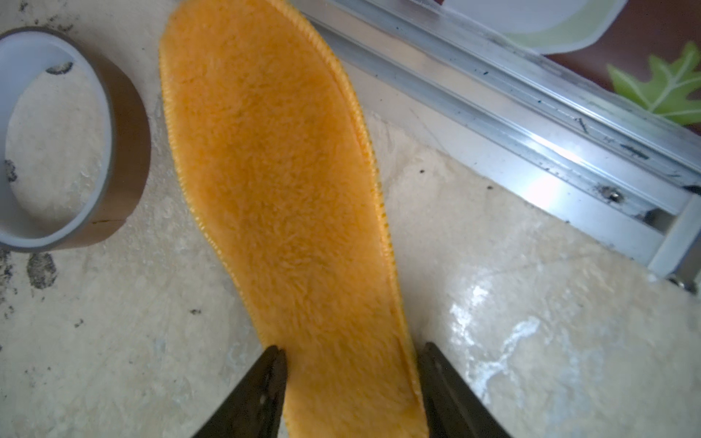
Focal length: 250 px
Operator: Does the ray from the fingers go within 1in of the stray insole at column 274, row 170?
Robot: No
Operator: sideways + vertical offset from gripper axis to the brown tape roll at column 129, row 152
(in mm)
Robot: left: 94, up: 65
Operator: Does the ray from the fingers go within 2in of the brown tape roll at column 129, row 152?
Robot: No
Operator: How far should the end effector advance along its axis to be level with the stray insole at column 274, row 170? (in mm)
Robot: 31
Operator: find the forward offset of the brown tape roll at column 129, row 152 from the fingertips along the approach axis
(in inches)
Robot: 1.6
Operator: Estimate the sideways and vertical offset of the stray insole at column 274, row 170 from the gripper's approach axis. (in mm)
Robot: left: 30, up: 61
